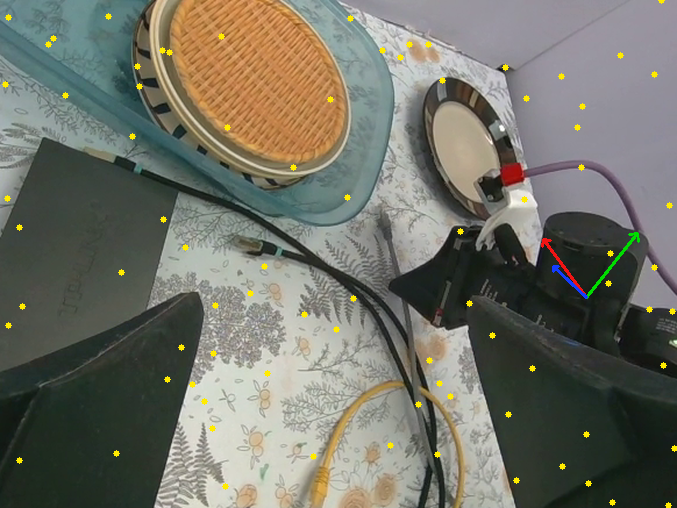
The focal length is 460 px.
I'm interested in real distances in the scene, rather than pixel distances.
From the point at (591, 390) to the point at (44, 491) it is 0.09m.
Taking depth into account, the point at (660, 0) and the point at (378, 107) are 0.56m apart.
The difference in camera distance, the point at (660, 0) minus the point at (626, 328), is 0.34m.
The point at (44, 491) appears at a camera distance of 0.07m.
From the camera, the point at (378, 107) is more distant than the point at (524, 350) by 0.37m.
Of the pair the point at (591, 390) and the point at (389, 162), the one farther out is the point at (389, 162).
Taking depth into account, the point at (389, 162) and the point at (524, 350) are 0.49m apart.
